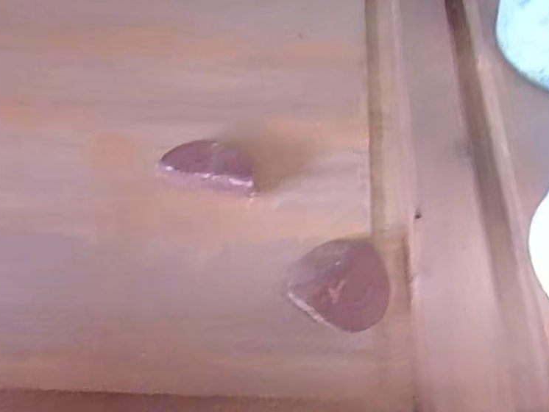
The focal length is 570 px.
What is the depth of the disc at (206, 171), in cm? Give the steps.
Edge pixels: (157, 161), (255, 182)
True span ≈ 8.5 cm
Span in the image = √((255 - 157)² + (182 - 161)²) = 100 px
Distance = focal length × true span / span in the image = 570 × 8.5 / 100 = 48.5 cm
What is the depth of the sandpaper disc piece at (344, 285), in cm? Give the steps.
Edge pixels: (287, 285), (390, 285)
True span ≈ 7.8 cm
Span in the image = 390 - 287 = 103 px
Distance = focal length × true span / span in the image = 570 × 7.8 / 103 = 43.2 cm
